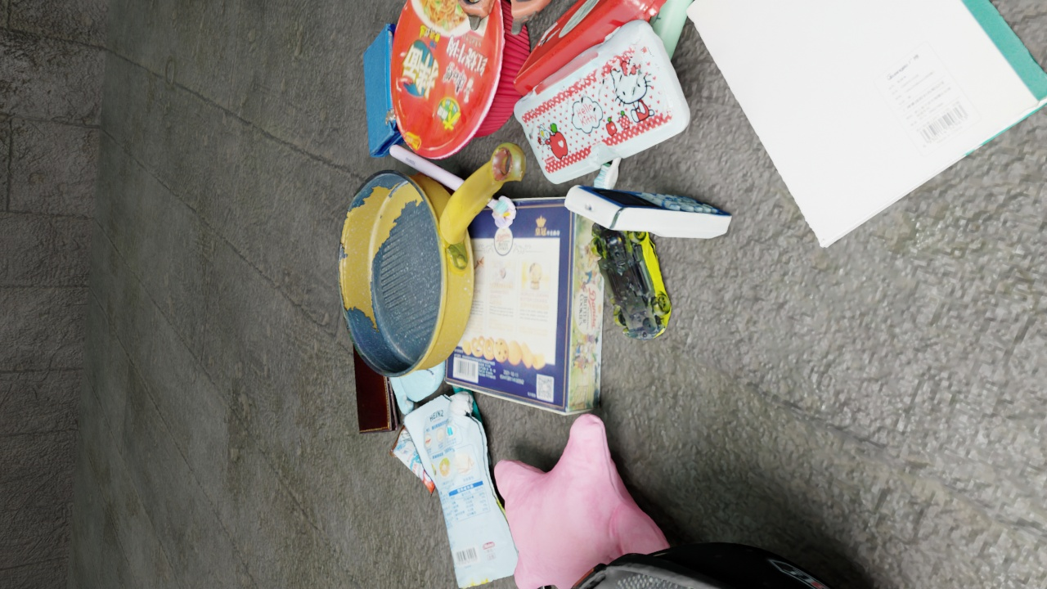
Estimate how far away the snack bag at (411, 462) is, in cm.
84.4
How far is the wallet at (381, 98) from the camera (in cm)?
88.3
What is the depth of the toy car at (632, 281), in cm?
59.4
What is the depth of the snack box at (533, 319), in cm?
69.2
